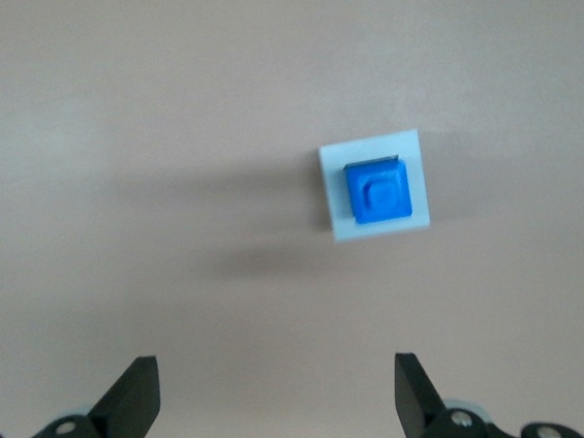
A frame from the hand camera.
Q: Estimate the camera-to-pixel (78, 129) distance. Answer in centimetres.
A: Approx. 47.4 cm
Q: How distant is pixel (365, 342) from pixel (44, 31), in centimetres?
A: Approx. 52.0 cm
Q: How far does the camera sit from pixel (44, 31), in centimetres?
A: Approx. 45.7 cm
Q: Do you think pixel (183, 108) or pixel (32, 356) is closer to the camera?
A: Pixel (183, 108)
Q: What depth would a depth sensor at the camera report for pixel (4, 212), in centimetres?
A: Approx. 49.9 cm
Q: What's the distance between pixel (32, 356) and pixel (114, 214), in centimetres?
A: Approx. 22.6 cm
